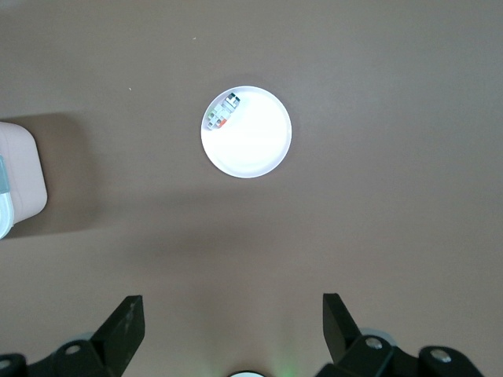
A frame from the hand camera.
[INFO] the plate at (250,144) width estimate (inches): 7.2
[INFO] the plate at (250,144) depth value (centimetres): 63.7
